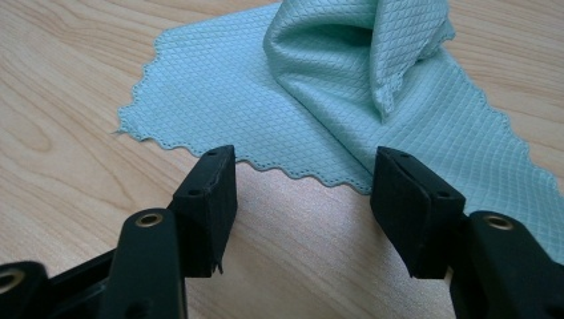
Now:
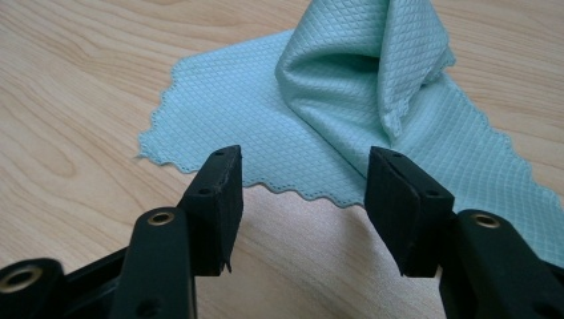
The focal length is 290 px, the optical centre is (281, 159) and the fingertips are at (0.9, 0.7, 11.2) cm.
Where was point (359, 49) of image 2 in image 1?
[352, 19]
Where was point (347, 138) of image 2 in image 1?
[336, 115]
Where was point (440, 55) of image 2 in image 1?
[439, 26]
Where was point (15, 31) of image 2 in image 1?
out of view
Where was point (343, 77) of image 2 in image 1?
[335, 51]
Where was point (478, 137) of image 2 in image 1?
[474, 116]
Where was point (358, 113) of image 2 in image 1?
[350, 89]
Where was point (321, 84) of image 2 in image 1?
[311, 57]
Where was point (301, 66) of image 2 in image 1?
[290, 37]
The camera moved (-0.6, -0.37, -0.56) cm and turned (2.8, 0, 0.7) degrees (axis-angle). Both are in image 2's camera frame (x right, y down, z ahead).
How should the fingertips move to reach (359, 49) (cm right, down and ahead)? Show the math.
Match in image 1: (352, 19)
Lens distortion: small
Without the rotation = (352, 19) rotated by (-2.8, 0, -0.7) degrees = (349, 35)
Disparity in y = 35 - 49 = -14 px
Pixels from centre = 35 - 159 = -124 px
Depth = (focal length × move down - pixels from centre × move ahead) / disparity = (290 × (-0.37) - (-124) × (-0.56)) / (-14) = (-107.3 - 69.44) / (-14) = -176.74 / (-14) = 12.6 cm
Right of the camera = (x - centre x) × depth / focal length = (359 - 281) × 12.6 / 290 = 3.4 cm
Down from the camera = (y - centre y) × depth / focal length = (49 - 159) × 12.6 / 290 = -4.8 cm
Offset = (right, down, depth) - fingertips = (3.4, -4.8, 12.6) - (0.9, 0.7, 11.2) = (2.5, -5.5, 1.4) cm
Between the fingers? no
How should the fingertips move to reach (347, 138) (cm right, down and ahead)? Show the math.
Match in image 1: (336, 115)
Lens distortion: small
Without the rotation = (336, 115) rotated by (-2.8, 0, -0.7) degrees = (335, 129)
Disparity in x = 335 - 347 = -12 px
Pixels from centre = 335 - 281 = 54 px
Depth = (focal length × move right - pixels from centre × move ahead) / disparity = (290 × (-0.6) - 54 × (-0.56)) / (-12) = (-174 - (-30.24)) / (-12) = -143.76 / (-12) = 12.0 cm
Right of the camera = (x - centre x) × depth / focal length = (347 - 281) × 12.0 / 290 = 2.7 cm
Down from the camera = (y - centre y) × depth / focal length = (138 - 159) × 12.0 / 290 = -0.9 cm
Offset = (right, down, depth) - fingertips = (2.7, -0.9, 12.0) - (0.9, 0.7, 11.2) = (1.8, -1.6, 0.8) cm
Between the fingers? maybe
